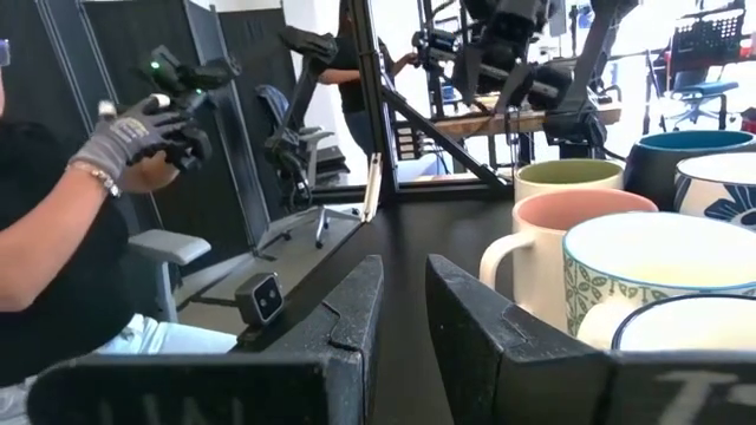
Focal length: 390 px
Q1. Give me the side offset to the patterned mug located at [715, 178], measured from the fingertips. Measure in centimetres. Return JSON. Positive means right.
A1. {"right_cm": 19.9}

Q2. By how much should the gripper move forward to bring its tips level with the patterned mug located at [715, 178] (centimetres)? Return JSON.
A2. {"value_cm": 13.3}

